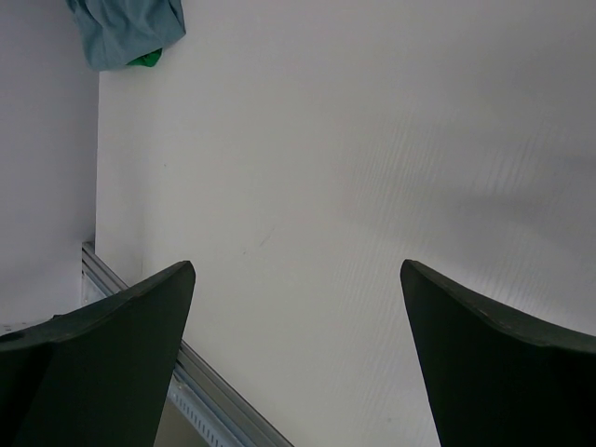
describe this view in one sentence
Two dark gripper jaws are open over a mostly bare pale surface, with a bluish-grey piece of fabric and a bit of green at the top left and a metallic rail along the lower left.
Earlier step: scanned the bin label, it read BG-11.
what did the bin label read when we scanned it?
The bin label read BG-11.
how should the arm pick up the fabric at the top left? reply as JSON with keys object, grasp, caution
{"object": "bluish-grey fabric", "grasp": "pinch a loose edge or fold between the jaws and lift slowly", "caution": "the green item beside it may come along, and it's close to the edge of the surface"}
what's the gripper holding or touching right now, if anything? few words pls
Nothing, the jaws look empty
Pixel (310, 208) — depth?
14.9 in
